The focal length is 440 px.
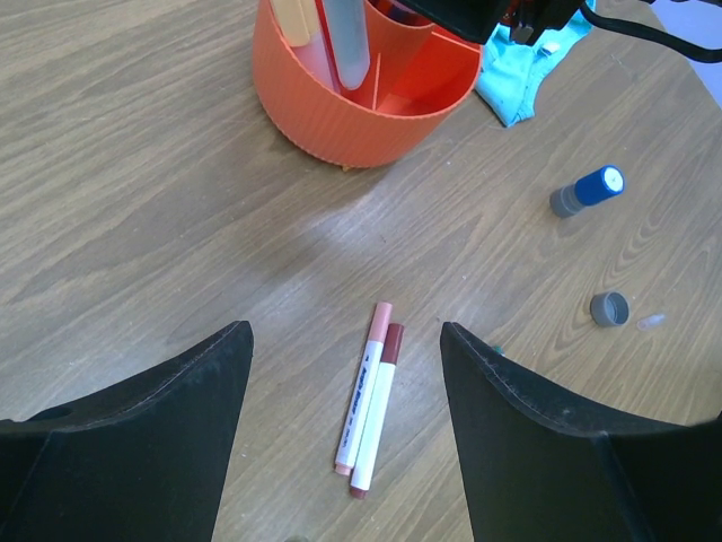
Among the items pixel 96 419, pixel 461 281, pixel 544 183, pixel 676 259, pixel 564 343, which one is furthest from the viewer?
pixel 676 259

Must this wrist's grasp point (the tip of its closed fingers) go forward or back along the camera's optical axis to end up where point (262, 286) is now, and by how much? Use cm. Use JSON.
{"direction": "forward", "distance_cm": 16.1}

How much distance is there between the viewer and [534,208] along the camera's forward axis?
419mm

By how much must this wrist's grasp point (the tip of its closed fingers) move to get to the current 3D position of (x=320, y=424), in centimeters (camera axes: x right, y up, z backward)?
(-2.3, -8.3, -15.5)

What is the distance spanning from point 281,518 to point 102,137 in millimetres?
277

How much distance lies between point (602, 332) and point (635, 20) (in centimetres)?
41.1

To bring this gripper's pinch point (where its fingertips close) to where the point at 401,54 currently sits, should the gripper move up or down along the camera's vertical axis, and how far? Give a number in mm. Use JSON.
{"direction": "up", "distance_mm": 156}

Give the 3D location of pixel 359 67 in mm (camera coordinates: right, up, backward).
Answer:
(-3, 116, -243)

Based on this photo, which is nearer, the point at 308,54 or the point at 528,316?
the point at 308,54

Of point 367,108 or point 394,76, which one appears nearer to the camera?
point 367,108

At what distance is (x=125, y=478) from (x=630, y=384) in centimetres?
45.7

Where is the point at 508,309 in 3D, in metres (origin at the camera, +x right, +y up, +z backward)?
(0.125, -0.029, -0.383)

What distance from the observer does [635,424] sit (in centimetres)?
6.6

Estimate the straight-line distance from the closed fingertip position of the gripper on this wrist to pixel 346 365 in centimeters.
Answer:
17.7

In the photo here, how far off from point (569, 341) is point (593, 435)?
0.383m

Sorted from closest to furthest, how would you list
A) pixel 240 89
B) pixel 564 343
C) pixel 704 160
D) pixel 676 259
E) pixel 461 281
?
1. pixel 240 89
2. pixel 461 281
3. pixel 564 343
4. pixel 676 259
5. pixel 704 160

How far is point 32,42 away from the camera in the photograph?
0.947ft

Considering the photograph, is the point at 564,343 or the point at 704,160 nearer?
the point at 564,343

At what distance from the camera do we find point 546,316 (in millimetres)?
397

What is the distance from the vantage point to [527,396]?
0.084 metres

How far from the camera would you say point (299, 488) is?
29.1cm

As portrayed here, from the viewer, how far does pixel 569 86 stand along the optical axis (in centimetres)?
47.5

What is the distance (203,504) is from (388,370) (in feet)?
0.726

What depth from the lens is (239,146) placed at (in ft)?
1.068

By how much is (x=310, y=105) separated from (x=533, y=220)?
9.70 inches

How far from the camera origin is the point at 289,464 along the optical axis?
29.1cm

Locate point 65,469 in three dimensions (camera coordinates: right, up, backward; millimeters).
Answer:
(-40, -26, -58)
